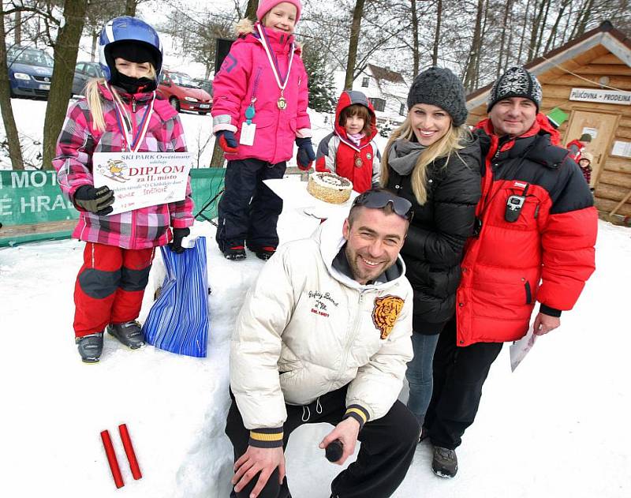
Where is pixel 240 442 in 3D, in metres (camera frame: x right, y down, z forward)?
(-0.35, 0.90, 1.92)

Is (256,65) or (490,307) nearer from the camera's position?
(490,307)

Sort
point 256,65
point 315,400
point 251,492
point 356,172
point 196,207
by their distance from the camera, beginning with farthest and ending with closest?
point 196,207 > point 356,172 > point 256,65 > point 315,400 > point 251,492

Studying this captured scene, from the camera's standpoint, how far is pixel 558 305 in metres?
2.25

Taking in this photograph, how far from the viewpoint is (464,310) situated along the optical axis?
2.41 metres

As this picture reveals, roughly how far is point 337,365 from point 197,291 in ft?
3.67

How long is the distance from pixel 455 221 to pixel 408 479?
1687 mm

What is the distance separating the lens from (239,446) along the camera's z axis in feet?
6.32

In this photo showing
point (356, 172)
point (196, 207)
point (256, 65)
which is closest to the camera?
point (256, 65)

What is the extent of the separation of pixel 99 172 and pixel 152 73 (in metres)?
0.61

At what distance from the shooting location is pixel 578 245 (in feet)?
7.07

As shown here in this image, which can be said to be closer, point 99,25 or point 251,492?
point 251,492

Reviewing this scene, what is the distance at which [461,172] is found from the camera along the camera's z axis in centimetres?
214

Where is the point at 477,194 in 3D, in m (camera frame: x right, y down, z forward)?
(0.85, -0.29, 2.18)

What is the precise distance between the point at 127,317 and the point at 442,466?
7.22ft

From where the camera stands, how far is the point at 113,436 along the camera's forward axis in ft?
6.61

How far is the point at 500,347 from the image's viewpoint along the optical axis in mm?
2523

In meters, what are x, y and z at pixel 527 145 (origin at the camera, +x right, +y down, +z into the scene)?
(1.12, -0.54, 2.19)

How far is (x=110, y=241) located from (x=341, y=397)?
145cm

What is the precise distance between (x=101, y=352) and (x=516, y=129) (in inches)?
103

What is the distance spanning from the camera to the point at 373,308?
2.00 metres

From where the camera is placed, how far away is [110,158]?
204 centimetres
